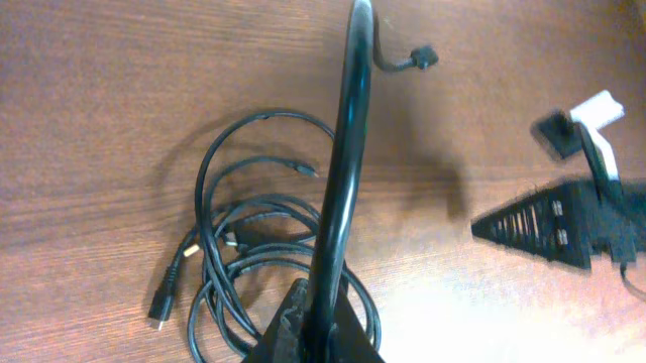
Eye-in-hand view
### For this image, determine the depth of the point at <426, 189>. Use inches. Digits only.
14.9

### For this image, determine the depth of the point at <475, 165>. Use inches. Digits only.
16.5

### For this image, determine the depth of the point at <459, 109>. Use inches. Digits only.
16.9

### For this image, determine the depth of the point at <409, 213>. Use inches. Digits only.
14.2

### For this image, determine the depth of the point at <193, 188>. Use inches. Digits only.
11.0

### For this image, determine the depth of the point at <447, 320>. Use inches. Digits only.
13.8

